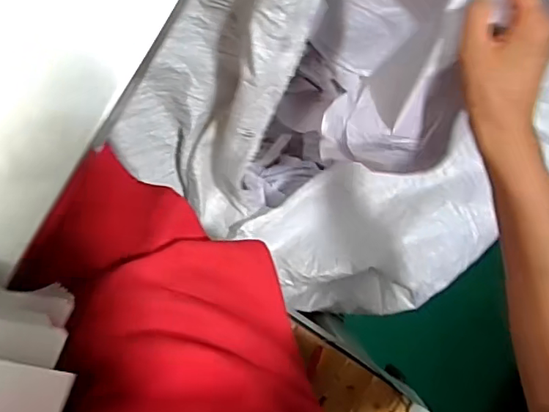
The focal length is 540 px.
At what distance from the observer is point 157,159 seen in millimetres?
773

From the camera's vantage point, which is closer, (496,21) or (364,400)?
(496,21)

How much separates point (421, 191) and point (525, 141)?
1.112 feet

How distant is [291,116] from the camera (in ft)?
2.75

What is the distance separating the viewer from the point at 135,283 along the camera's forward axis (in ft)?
1.57

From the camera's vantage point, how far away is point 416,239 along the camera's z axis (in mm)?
693

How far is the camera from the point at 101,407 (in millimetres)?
414

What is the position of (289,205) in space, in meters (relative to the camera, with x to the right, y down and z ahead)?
(0.018, -0.005, 0.739)

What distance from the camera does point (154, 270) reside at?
489mm

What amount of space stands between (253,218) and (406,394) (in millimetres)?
280

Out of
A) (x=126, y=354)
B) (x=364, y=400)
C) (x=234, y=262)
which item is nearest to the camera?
(x=126, y=354)

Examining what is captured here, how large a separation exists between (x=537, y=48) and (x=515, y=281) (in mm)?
169

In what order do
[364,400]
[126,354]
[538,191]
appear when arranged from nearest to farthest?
[538,191]
[126,354]
[364,400]

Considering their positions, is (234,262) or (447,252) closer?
(234,262)

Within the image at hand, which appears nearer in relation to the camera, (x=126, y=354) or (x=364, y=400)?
(x=126, y=354)

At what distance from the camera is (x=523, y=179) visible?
39.8 centimetres

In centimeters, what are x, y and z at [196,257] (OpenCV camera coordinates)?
(-7.5, 4.5, 50.4)

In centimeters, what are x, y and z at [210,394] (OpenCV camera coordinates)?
(-5.0, 13.7, 42.5)

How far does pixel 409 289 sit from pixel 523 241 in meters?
0.31

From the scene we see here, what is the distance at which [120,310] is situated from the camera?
0.46m

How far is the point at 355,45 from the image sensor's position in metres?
0.75

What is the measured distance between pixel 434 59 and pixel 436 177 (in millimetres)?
336

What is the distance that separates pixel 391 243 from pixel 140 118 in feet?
1.24
